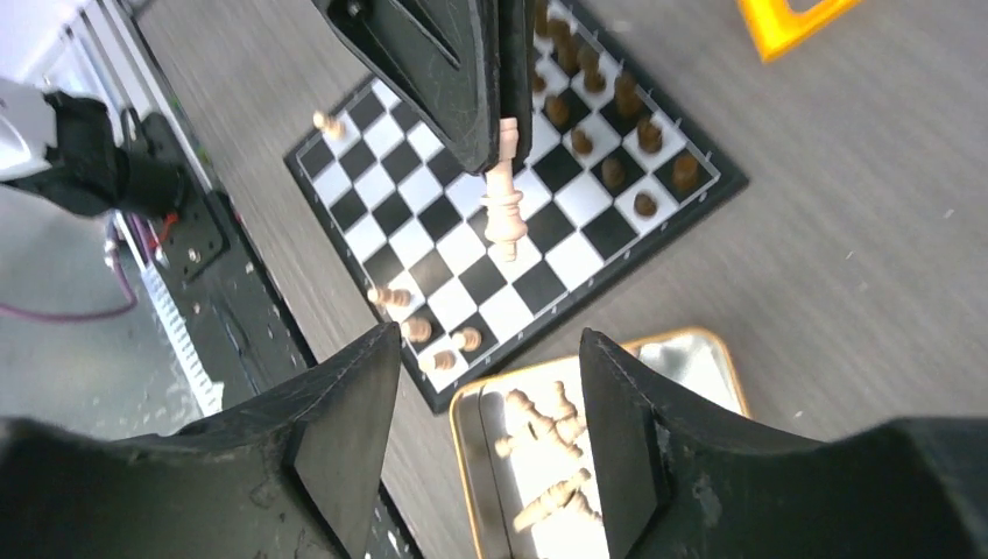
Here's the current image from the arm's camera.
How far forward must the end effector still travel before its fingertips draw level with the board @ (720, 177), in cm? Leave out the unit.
18.9
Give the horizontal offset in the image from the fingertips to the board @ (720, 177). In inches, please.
right: 6.1
